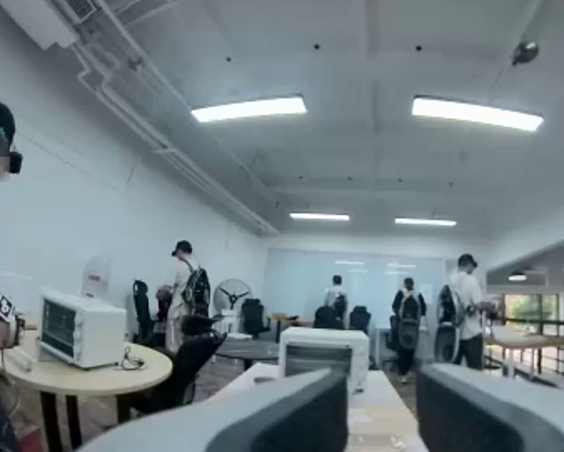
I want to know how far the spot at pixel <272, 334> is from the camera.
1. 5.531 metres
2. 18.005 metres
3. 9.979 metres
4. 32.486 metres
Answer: 1. 5.531 metres
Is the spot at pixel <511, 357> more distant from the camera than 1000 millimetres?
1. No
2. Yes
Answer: 2. Yes
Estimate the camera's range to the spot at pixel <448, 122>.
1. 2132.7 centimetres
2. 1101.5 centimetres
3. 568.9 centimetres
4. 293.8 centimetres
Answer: 4. 293.8 centimetres
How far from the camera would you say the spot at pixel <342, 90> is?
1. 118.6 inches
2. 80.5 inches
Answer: 1. 118.6 inches
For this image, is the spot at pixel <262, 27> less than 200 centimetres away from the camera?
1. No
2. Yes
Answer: 1. No
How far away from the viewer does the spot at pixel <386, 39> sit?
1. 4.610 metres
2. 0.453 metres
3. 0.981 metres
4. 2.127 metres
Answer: 4. 2.127 metres
